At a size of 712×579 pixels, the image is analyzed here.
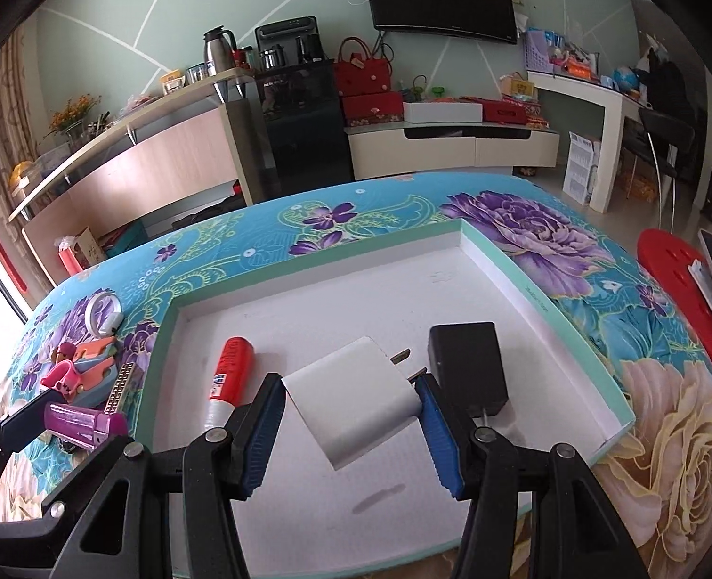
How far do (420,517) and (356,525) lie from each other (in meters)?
0.033

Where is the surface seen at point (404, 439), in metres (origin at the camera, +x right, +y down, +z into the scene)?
(0.028, 0.085, 0.147)

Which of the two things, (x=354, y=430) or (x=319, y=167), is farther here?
(x=319, y=167)

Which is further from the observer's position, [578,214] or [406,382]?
[578,214]

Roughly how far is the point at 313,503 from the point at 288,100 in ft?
4.176

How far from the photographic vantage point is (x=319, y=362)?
4.37 inches

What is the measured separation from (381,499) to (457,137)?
1.511m

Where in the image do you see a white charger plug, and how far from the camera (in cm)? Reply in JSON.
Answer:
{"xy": [353, 401], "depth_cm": 9.7}

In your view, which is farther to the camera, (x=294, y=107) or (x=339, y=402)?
(x=294, y=107)

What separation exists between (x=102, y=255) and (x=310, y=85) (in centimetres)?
136.3

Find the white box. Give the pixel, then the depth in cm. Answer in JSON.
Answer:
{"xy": [499, 266], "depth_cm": 22.3}

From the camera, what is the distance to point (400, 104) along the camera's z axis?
1247 millimetres

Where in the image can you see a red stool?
[678,274]

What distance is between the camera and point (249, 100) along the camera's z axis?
3.783 ft

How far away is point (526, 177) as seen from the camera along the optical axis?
151.7cm

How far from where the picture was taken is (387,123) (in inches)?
49.62

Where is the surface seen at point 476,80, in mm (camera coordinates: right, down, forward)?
(761, -1323, 1347)

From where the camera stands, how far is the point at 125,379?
190 millimetres

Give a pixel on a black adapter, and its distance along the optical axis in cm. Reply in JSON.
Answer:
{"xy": [470, 361], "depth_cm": 14.9}

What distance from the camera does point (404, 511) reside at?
115 mm

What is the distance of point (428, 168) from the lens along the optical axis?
4.342 ft
